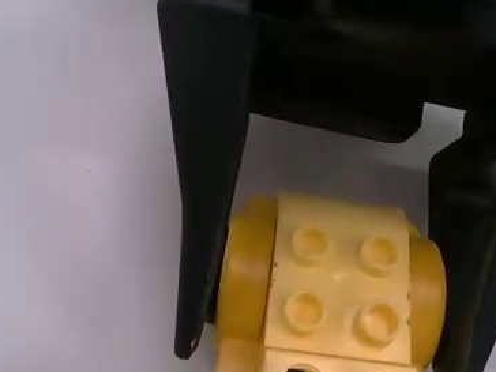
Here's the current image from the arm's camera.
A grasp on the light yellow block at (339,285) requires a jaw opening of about 3.0 centimeters.
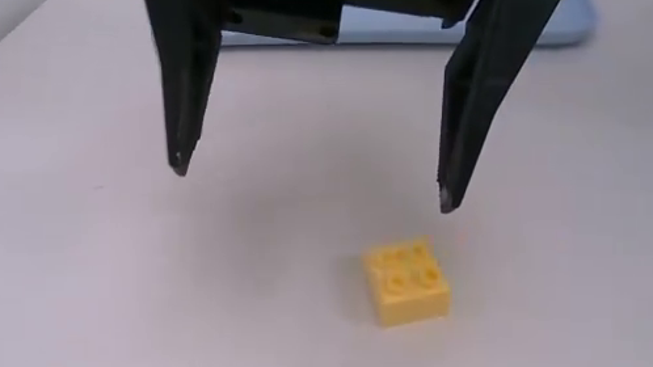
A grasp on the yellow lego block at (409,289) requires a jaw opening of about 3.3 centimeters.
